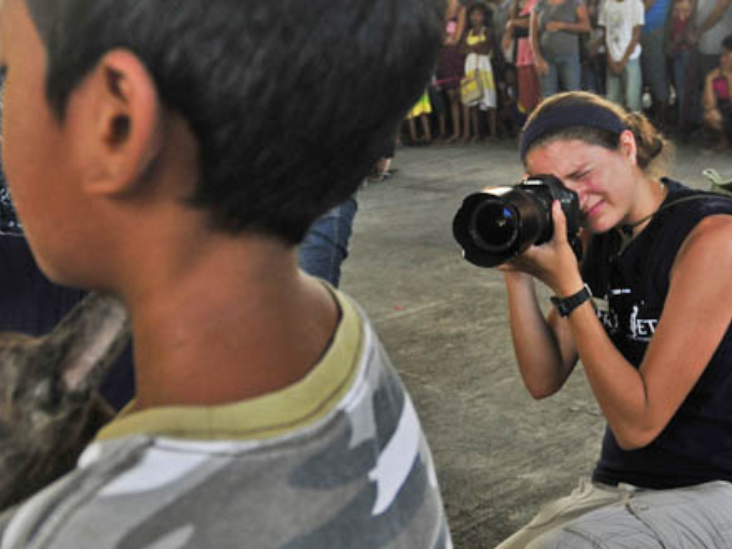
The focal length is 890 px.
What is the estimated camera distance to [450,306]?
12.7 feet

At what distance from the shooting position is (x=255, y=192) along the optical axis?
441 millimetres

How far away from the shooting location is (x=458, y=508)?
92.6 inches

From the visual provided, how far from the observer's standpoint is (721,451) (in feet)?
4.89

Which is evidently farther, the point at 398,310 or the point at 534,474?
the point at 398,310

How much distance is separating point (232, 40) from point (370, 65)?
0.07 metres

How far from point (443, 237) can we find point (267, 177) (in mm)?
4698

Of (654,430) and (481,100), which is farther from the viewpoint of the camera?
(481,100)

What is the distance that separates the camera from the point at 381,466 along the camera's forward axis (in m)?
0.49

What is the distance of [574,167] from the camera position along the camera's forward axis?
5.23 feet

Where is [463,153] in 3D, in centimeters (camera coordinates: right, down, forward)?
(87, -108, 812)

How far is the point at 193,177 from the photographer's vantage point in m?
0.43

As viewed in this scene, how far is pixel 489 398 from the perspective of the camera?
296 centimetres

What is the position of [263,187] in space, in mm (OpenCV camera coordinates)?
(-51, -43, 440)

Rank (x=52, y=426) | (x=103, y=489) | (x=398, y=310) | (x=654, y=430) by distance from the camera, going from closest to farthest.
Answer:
1. (x=103, y=489)
2. (x=52, y=426)
3. (x=654, y=430)
4. (x=398, y=310)

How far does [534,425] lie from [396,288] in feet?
5.19

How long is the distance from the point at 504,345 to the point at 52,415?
2.99 m

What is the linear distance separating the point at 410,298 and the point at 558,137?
98.4 inches

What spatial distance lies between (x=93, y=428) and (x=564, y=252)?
3.44 feet

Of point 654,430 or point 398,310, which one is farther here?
point 398,310

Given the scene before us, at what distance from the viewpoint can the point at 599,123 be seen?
1588 mm

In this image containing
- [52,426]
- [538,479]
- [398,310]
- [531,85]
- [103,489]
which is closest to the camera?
[103,489]

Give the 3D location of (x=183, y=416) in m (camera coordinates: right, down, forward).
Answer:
(-0.09, 0.07, 0.42)
